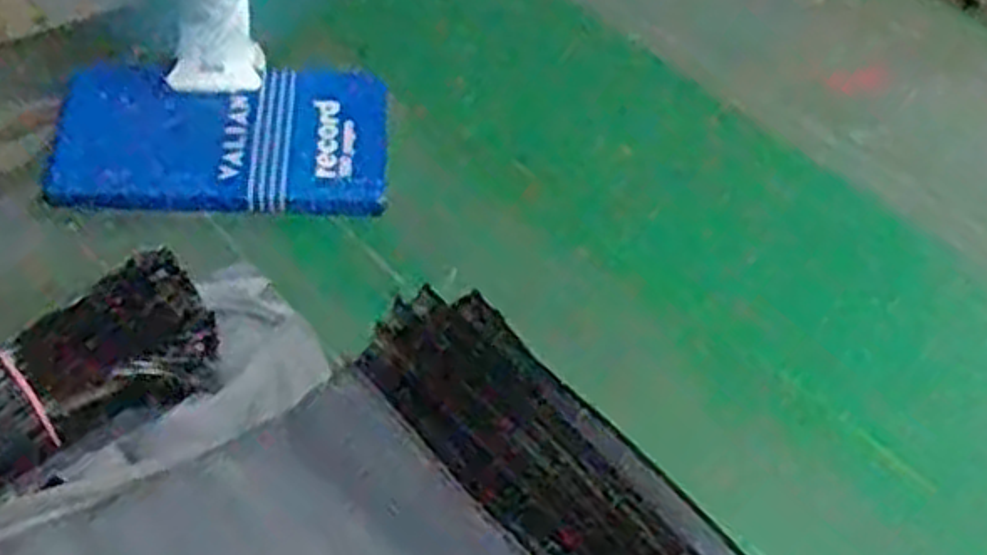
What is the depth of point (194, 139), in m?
1.00
